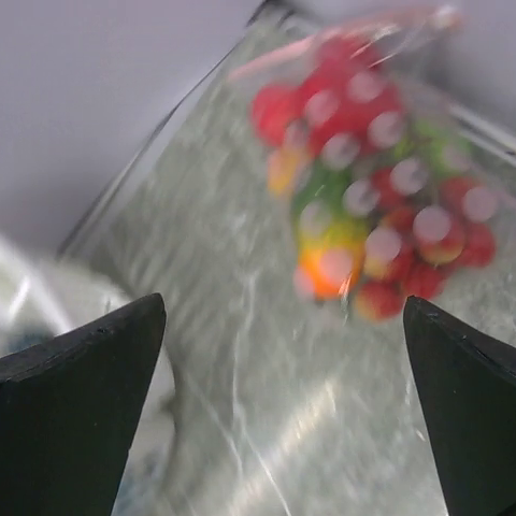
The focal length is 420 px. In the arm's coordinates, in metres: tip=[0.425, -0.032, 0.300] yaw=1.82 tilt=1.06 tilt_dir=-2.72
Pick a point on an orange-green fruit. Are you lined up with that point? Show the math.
Orange-green fruit: at (438, 231)
Going straight down, the gripper lands at: (369, 316)
Gap right in the picture ≈ 0.056 m
Gap up in the picture ≈ 0.063 m
Picture right, in the arm's axes = (cos(yaw), sin(yaw)) = (cos(1.82), sin(1.82)) = (-0.247, 0.969)
Picture up, in the arm's axes = (-sin(yaw), cos(yaw)) = (-0.969, -0.247)
Move = gap right × picture right + gap up × picture up = 0.056 × (-0.247, 0.969) + 0.063 × (-0.969, -0.247) = (-0.075, 0.039) m
Target = tip + move = (0.425, -0.032) + (-0.075, 0.039) = (0.350, 0.007) m
Distance to move = √((-0.075)² + 0.039²) = 0.085 m
Lined up (within 0.02 m)? 0.085 ≥ 0.02, so no
